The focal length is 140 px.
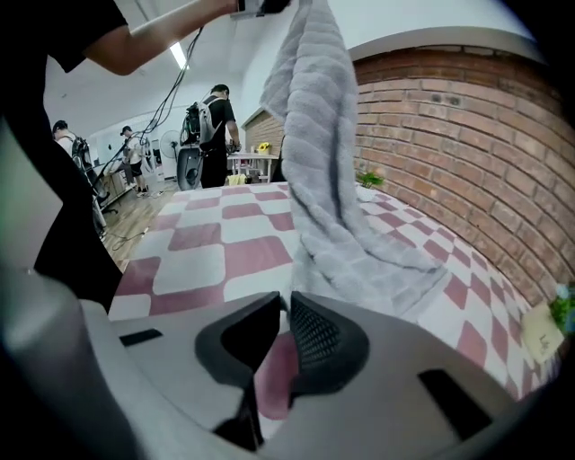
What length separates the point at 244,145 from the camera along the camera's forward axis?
10.943 ft

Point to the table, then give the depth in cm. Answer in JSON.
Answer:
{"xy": [225, 242], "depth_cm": 19.4}

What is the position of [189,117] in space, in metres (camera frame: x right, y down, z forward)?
(-0.925, -1.025, 0.885)

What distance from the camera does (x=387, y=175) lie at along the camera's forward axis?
20.12 inches

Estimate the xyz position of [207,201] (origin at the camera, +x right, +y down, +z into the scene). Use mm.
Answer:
(-205, -64, 310)

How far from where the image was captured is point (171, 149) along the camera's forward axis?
2.761 meters

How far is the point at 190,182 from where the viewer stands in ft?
3.508

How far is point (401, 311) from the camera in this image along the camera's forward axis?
0.390 ft

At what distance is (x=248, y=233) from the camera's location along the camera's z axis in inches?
8.58

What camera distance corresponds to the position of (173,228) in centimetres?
20.6

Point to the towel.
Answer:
[338, 198]

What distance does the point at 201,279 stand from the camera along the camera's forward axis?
13.4 cm

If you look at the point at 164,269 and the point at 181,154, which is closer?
the point at 164,269

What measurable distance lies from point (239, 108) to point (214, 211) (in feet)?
13.633

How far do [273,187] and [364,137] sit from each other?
56.1cm

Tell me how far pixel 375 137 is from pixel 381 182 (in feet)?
1.203

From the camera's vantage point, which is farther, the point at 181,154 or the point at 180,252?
the point at 181,154

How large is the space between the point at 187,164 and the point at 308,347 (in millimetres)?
1466

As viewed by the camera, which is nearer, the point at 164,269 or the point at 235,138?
the point at 164,269
